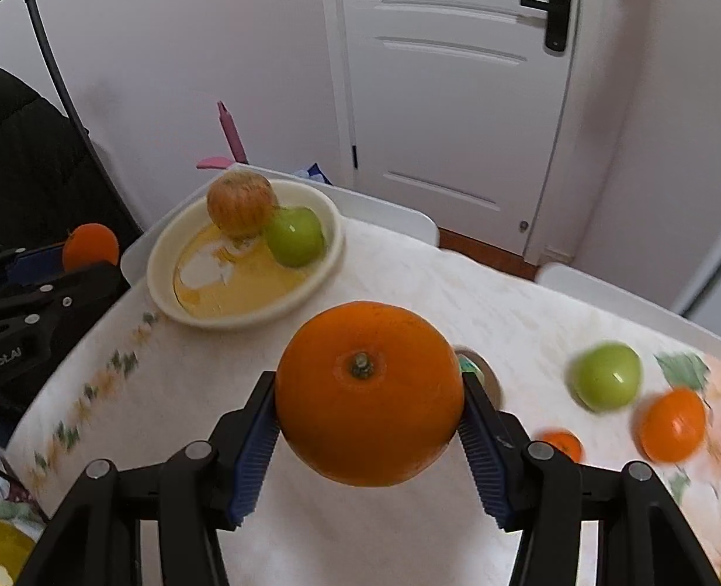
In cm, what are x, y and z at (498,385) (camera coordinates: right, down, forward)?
(9.2, 6.2, 22.3)

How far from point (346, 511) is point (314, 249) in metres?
0.217

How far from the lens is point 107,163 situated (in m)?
0.612

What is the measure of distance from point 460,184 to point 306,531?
1256 millimetres

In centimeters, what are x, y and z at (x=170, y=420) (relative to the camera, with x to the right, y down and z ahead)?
(-15.2, 10.2, 24.6)

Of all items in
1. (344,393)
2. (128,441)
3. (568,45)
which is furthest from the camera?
(568,45)

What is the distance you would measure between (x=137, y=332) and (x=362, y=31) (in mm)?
1144

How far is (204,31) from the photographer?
0.653 meters

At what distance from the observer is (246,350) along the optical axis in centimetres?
28.5

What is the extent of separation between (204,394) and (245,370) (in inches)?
1.56

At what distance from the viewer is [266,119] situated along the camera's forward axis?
0.988m

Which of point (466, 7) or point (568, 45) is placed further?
point (466, 7)

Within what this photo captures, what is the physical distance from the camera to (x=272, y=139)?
105.0cm

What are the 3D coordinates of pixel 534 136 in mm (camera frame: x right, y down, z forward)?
(542, -487, 947)

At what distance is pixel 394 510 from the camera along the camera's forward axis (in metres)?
0.199

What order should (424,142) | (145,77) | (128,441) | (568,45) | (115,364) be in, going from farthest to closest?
(424,142)
(568,45)
(145,77)
(115,364)
(128,441)

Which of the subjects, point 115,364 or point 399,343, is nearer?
point 399,343

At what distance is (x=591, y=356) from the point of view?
217mm

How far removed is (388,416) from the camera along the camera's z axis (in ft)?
0.278

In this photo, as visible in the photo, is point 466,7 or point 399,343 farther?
point 466,7

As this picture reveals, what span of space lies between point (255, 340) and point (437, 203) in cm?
121.3

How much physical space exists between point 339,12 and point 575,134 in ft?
2.812

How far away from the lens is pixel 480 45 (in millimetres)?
827
